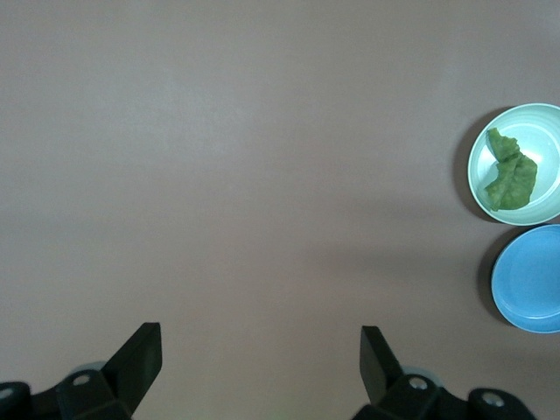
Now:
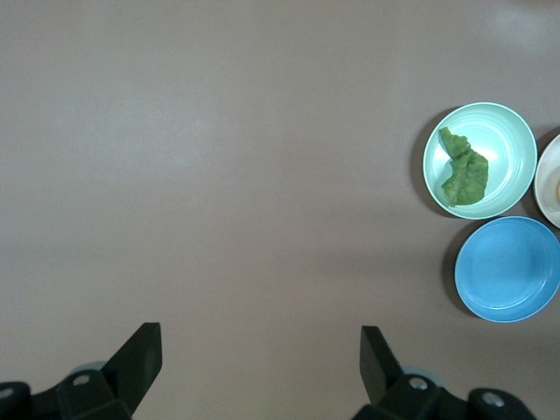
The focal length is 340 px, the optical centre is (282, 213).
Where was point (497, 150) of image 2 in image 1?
[548, 155]
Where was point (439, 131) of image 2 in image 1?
[488, 132]
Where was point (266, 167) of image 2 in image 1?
[305, 160]
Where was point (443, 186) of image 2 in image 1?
[486, 189]
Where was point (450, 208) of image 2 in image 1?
[492, 212]
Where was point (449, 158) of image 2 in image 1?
[495, 160]
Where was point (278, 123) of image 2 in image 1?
[320, 115]
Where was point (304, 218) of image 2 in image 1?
[340, 213]
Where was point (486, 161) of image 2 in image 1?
[536, 165]
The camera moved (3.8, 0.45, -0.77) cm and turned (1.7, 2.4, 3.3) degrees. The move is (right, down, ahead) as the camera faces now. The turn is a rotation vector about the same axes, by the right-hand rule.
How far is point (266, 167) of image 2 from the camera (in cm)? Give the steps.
Match in image 1: (305, 160)
Lens distortion: small
Without the rotation = (305, 160) rotated by (-1.7, -2.4, -3.3) degrees = (288, 170)
Parallax in x = 288 − 266 = 22 px
Pixels from centre = 288 − 282 = 6 px
Depth = (focal length × move right − pixels from centre × move ahead) / parallax = (340 × 3.8 − 6 × (-0.77)) / 22 = (1292 − (-4.62)) / 22 = 1296.62 / 22 = 58.9 cm
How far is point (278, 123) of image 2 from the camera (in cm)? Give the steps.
Match in image 1: (320, 115)
Lens distortion: small
Without the rotation = (320, 115) rotated by (-1.7, -2.4, -3.3) degrees = (300, 125)
Parallax in x = 300 − 278 = 22 px
Pixels from centre = 300 − 282 = 18 px
Depth = (focal length × move right − pixels from centre × move ahead) / parallax = (340 × 3.8 − 18 × (-0.77)) / 22 = (1292 − (-13.86)) / 22 = 1305.86 / 22 = 59.4 cm
